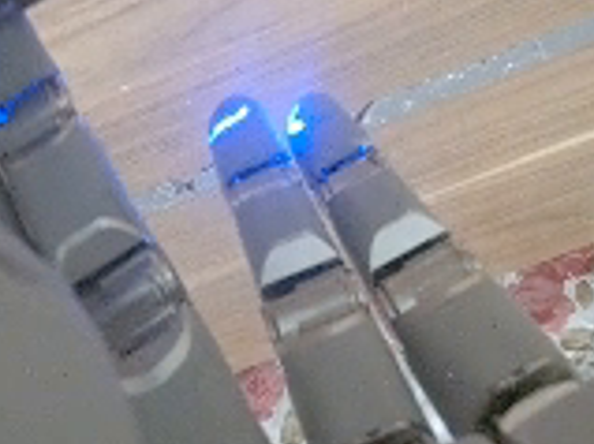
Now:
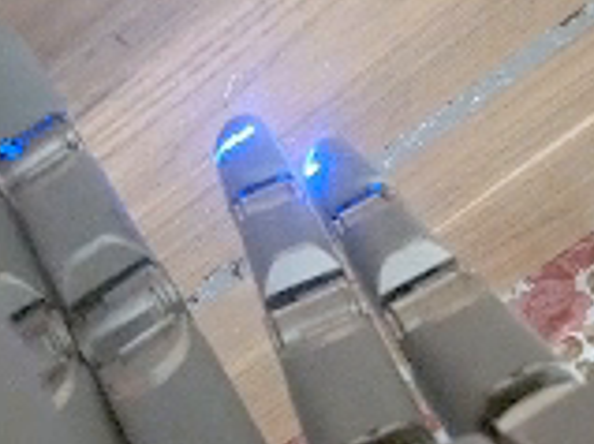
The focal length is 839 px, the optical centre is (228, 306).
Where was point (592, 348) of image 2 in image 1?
[572, 353]
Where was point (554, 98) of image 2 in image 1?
[586, 89]
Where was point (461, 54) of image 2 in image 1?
[504, 11]
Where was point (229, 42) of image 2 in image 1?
out of view
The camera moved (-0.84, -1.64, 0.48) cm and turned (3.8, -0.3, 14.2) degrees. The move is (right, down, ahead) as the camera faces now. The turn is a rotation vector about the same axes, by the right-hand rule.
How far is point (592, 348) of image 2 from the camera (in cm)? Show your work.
Match in image 1: (572, 353)
Lens distortion: small
Without the rotation = (572, 353) rotated by (-3.8, 0.3, -14.2) degrees = (586, 322)
Parallax in y = 322 - 348 = -26 px
Pixels from centre = 322 - 306 = 16 px
Depth = (focal length * move down - pixels from centre * move ahead) / parallax = (839 * (-1.64) - 16 * 0.48) / (-26) = (-1375.96 - 7.68) / (-26) = -1383.64 / (-26) = 53.2 cm
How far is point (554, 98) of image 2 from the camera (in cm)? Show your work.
Match in image 1: (586, 89)
Lens distortion: small, but non-square pixels can throw off triangulation
Depth: about 39.6 cm
